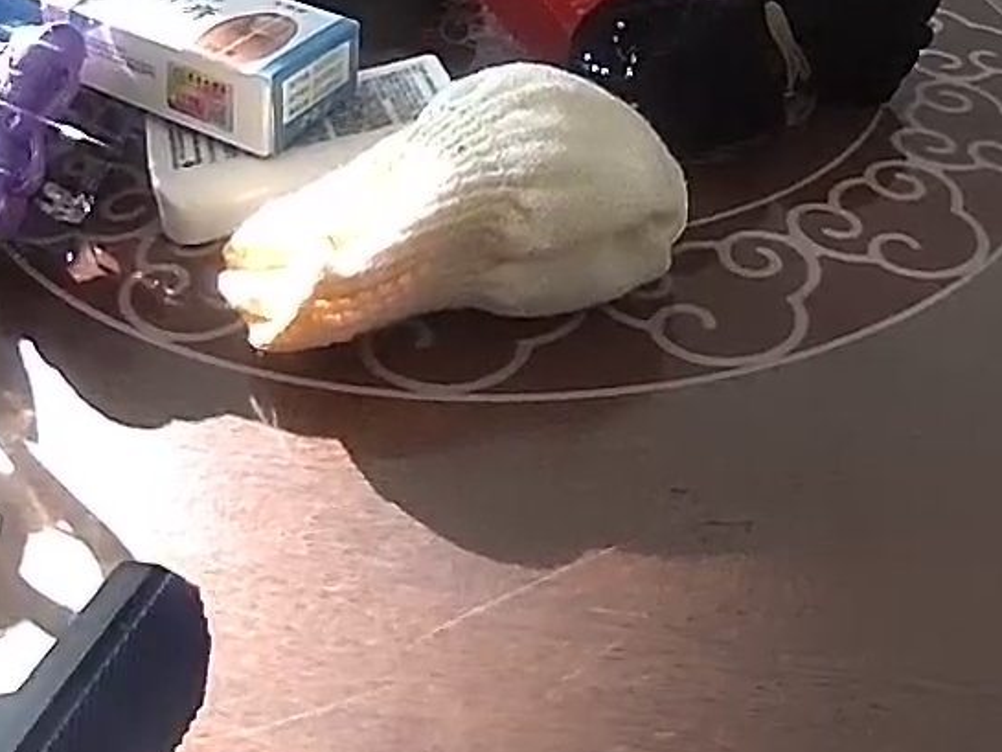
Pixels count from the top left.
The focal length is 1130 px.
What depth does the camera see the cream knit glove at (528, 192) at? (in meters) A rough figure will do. 0.23
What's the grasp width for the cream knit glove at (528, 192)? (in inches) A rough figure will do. 2
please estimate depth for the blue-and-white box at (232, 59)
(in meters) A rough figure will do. 0.26
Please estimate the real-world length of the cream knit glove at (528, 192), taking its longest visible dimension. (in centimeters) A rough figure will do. 10
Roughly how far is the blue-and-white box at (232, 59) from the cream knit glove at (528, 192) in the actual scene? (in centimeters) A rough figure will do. 9
